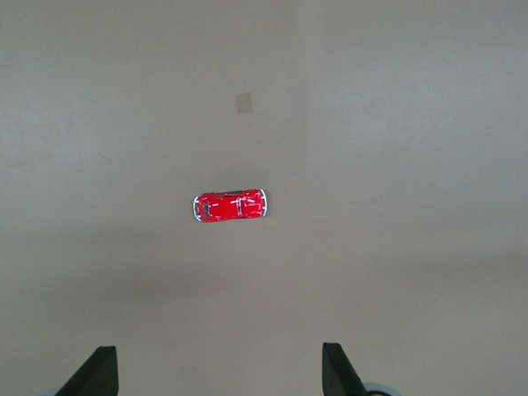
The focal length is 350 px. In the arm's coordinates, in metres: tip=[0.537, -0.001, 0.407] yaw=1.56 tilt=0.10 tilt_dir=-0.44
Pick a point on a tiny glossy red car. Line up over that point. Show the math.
Tiny glossy red car: pixel (242, 204)
Going straight down, the gripper lands at: (247, 214)
Gap right in the picture ≈ -0.008 m
Gap up in the picture ≈ 0.018 m
Picture right, in the arm's axes = (cos(yaw), sin(yaw)) = (cos(1.56), sin(1.56)) = (0.011, 1.000)
Picture up, in the arm's axes = (-sin(yaw), cos(yaw)) = (-1.000, 0.011)
Move = gap right × picture right + gap up × picture up = -0.008 × (0.011, 1.000) + 0.018 × (-1.000, 0.011) = (-0.018, -0.008) m
Goal = tip + move = (0.537, -0.001) + (-0.018, -0.008) = (0.519, -0.009) m
Distance to move = √((-0.018)² + (-0.008)²) = 0.01970 m
Lined up before the move (within 0.02 m)? 0.01970 < 0.02, so yes
